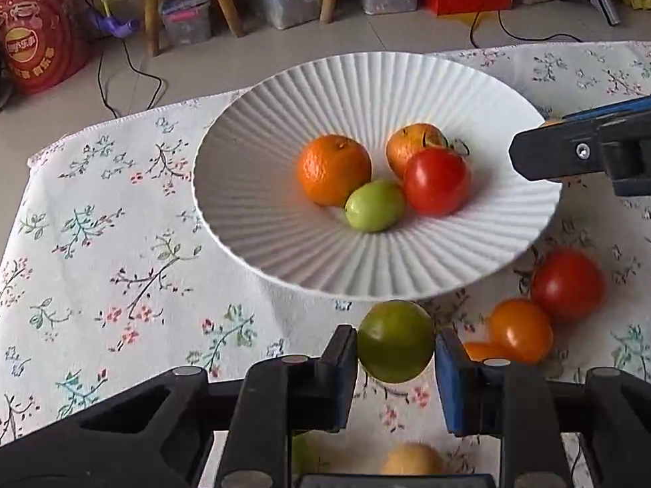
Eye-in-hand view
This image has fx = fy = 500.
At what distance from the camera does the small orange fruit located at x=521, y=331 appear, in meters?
The depth is 0.218m.
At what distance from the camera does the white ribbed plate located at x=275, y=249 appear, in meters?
The depth is 0.236m.
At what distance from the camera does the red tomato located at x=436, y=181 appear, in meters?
The depth is 0.258m.
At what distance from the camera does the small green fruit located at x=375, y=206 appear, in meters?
The depth is 0.261m.
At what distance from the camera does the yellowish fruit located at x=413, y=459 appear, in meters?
The depth is 0.180m.
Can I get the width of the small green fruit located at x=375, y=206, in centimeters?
I'd put it at 3.4cm.
